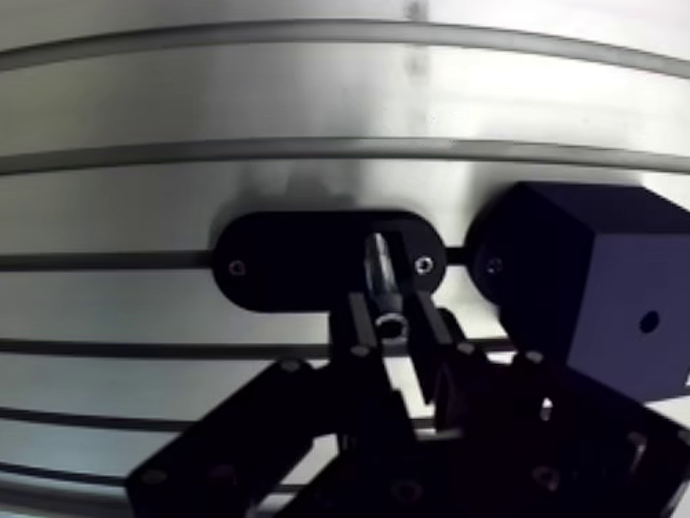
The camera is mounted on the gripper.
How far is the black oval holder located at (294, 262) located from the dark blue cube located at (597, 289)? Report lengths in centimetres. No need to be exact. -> about 12 centimetres
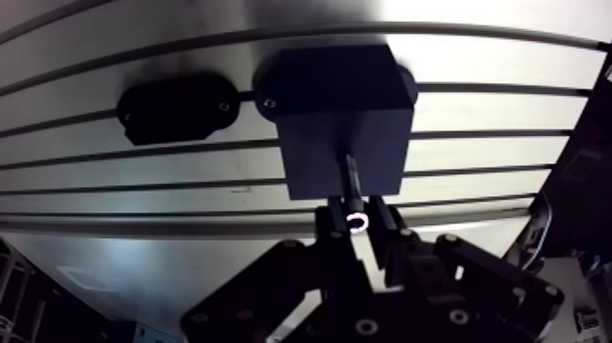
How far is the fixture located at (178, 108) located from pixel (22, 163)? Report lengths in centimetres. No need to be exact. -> about 25 centimetres
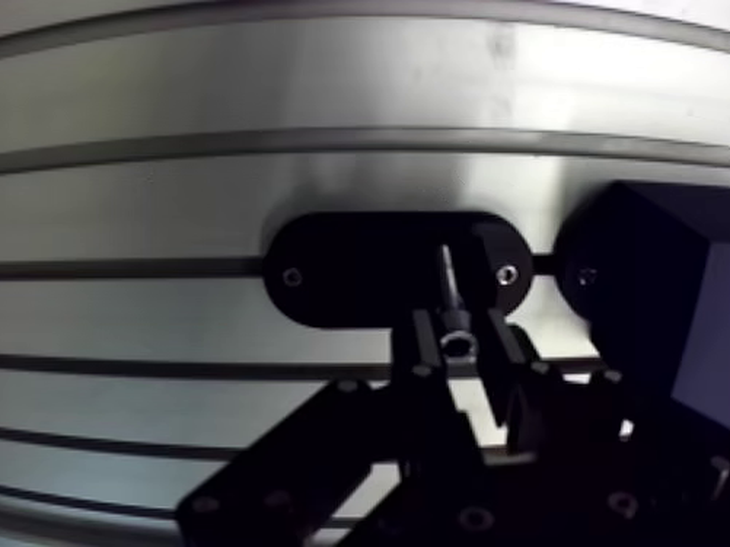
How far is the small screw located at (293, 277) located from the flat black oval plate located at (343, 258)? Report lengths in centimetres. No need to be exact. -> about 2 centimetres
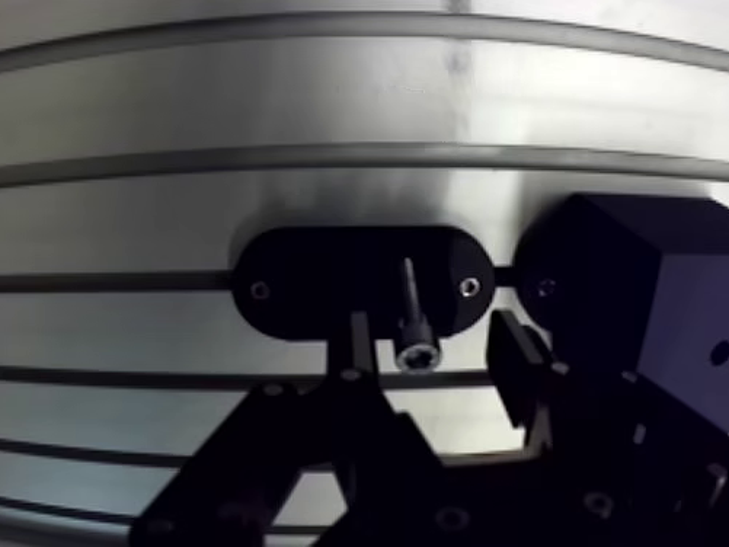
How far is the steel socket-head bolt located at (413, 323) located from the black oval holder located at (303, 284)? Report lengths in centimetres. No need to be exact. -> about 5 centimetres
